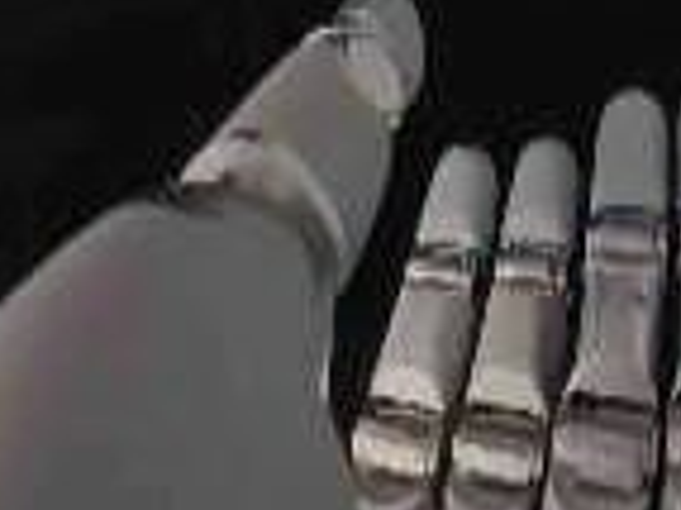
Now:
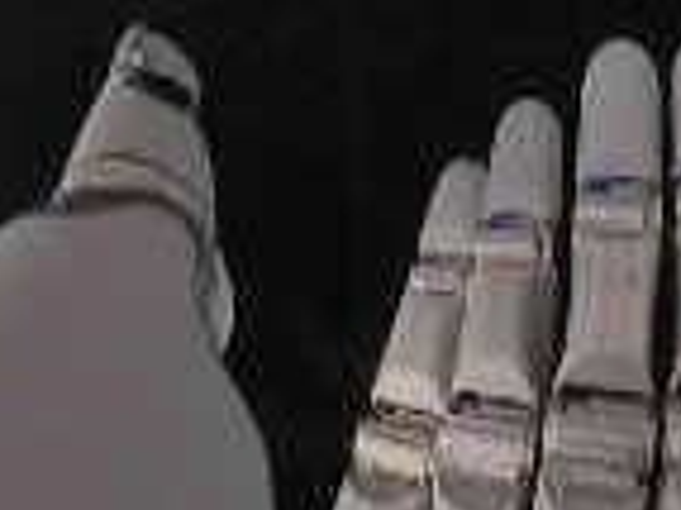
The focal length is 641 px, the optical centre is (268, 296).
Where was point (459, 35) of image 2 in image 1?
out of view
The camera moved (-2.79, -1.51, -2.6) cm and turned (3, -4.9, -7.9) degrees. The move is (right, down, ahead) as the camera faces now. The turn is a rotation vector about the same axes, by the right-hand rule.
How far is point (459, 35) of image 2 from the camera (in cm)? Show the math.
Match in image 1: out of view, so can't triangulate
Depth by eye ~ 68.6 cm
